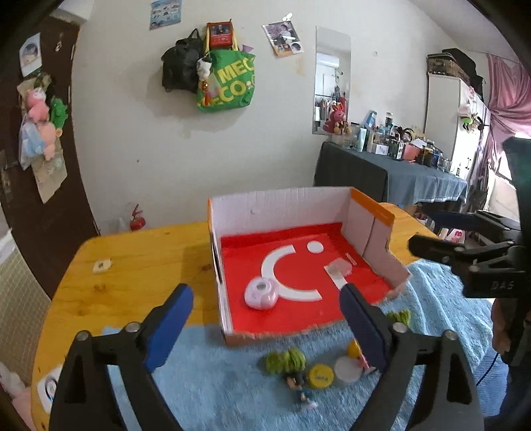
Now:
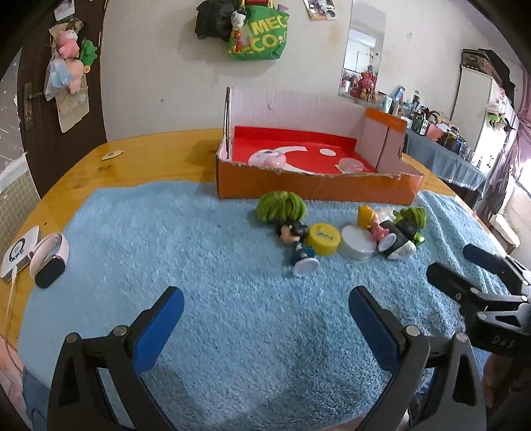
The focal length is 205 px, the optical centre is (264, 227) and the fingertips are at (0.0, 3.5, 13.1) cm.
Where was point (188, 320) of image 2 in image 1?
out of view
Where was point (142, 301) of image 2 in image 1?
out of view
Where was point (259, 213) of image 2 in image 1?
[267, 366]
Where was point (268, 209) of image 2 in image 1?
[275, 368]
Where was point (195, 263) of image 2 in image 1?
[229, 415]
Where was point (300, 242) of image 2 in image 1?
[303, 388]
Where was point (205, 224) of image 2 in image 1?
[225, 379]
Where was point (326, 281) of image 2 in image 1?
[324, 409]
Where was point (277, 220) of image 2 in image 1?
[284, 372]
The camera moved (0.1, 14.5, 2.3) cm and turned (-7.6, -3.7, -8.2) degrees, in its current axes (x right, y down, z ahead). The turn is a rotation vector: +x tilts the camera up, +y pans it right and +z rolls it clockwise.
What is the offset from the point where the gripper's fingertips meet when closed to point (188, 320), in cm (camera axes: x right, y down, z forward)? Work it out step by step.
Same point in image 1: out of view, so can't triangulate
Depth by eye ≈ 12.0 cm
Right of the camera ≈ -5.1 cm
Down from the camera ≈ 6.2 cm
Offset = (right, down, depth) - fingertips = (-5.1, 6.2, 12.0) - (0.0, 3.5, 13.1) = (-5.1, 2.7, -1.1) cm
Is that point where the fingertips would close? no
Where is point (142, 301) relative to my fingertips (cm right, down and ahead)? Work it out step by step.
Same point in image 1: out of view, so can't triangulate
Depth by eye ≈ 12.3 cm
Right of the camera ≈ -8.8 cm
Down from the camera ≈ 5.4 cm
Offset = (right, down, depth) - fingertips = (-8.8, 5.4, 12.3) - (0.0, 3.5, 13.1) = (-8.8, 1.9, -0.8) cm
Is that point where the fingertips would close? no
